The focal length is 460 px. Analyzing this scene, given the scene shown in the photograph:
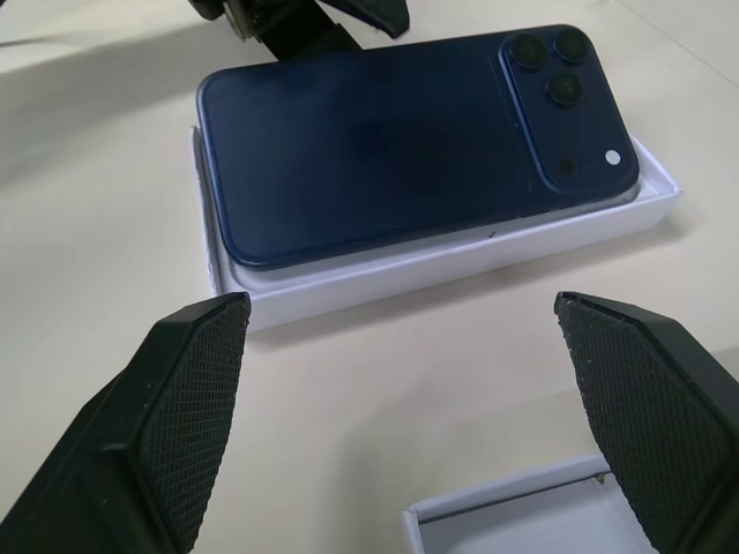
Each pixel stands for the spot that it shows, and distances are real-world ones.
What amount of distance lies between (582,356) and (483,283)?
72mm

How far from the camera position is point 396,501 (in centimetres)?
12.5

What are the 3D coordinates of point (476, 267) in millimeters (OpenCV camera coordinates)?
(41, -4, 166)

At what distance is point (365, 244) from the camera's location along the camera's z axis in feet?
0.53

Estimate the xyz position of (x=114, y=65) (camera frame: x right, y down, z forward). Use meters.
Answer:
(-0.143, -0.122, 0.258)

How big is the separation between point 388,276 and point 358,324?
0.064 feet

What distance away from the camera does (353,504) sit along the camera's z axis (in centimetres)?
12.4

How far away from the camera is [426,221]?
16.4cm

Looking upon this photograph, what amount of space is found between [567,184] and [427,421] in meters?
0.10

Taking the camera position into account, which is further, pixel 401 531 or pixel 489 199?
pixel 489 199

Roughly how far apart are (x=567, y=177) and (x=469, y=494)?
0.12m

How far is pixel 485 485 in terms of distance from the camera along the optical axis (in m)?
0.12

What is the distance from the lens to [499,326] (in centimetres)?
15.2

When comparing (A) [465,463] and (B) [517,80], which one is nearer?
(A) [465,463]

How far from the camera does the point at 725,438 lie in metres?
0.06

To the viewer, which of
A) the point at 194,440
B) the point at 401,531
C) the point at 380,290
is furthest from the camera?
the point at 380,290

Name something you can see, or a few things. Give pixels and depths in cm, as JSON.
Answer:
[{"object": "shallow white box", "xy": [463, 261], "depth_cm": 16.3}]

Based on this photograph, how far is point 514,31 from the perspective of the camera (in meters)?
0.18
